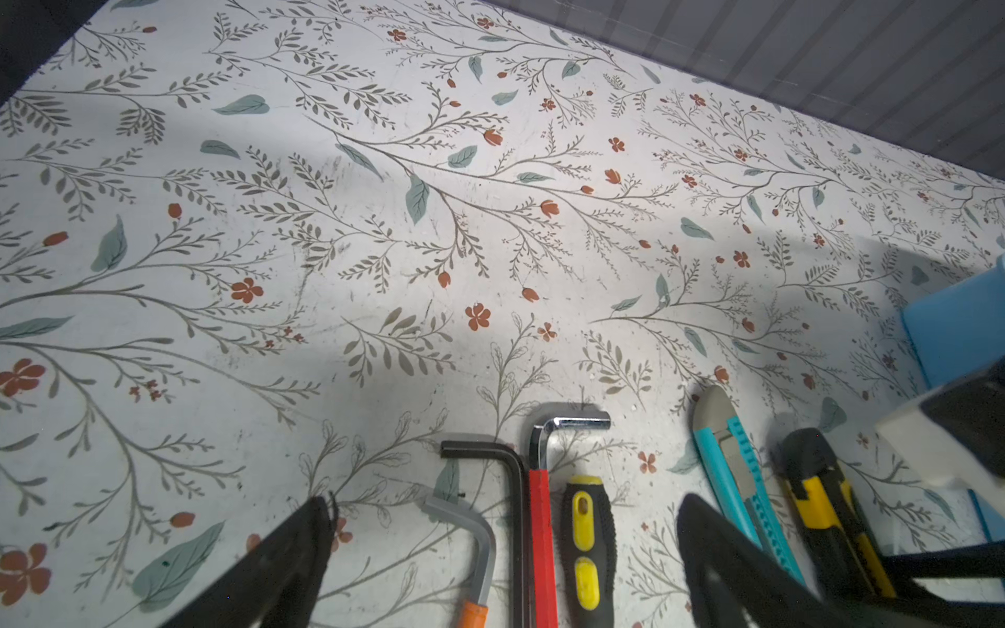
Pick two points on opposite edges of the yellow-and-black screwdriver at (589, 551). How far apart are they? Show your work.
Actual size: about 2.6 cm
Opposite edges: (561, 552), (616, 551)
Size in the image = sqrt((616 - 561)^2 + (552 - 551)^2) = 55 px
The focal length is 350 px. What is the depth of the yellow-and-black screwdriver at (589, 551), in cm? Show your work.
Distance from the camera = focal length * actual size / size in the image = 350 * 2.6 / 55 = 16.5 cm
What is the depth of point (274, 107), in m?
0.247
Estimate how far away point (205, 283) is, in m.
0.190
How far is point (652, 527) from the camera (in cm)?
19.7
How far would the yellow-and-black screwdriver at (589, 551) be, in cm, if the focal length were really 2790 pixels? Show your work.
Distance from the camera = focal length * actual size / size in the image = 2790 * 2.6 / 55 = 131.9 cm
